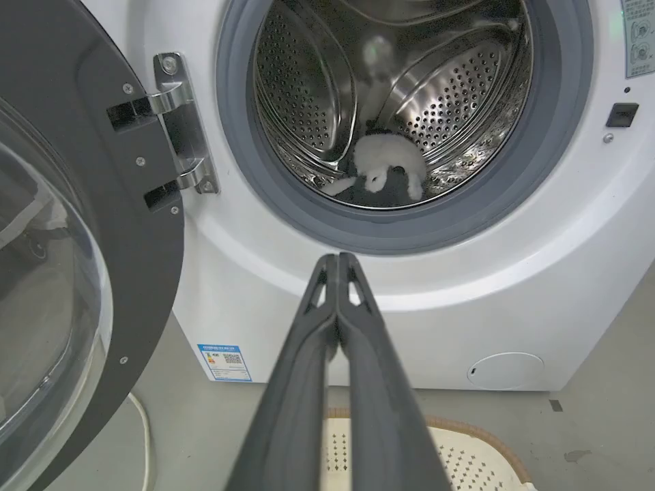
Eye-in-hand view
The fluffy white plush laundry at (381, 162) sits 23 inches from the camera.
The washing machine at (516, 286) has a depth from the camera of 16 inches.
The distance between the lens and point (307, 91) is 26 inches.
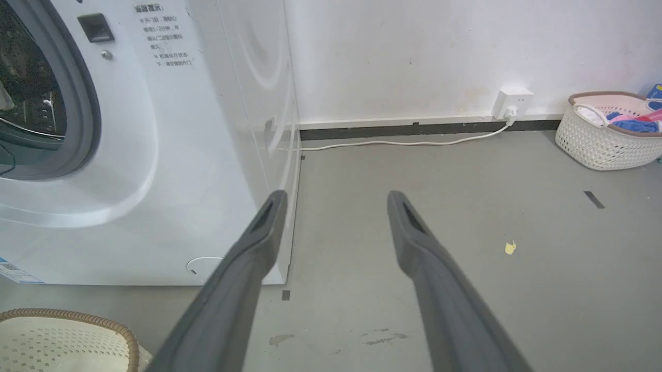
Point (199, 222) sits 14 inches from the camera.
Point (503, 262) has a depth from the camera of 21 inches.
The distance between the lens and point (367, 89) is 30 inches.
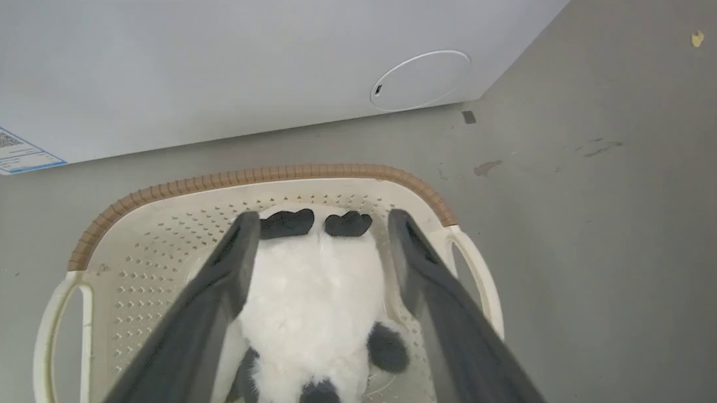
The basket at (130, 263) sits 11 inches from the camera.
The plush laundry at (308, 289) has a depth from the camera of 10 inches.
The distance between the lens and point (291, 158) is 16 inches.
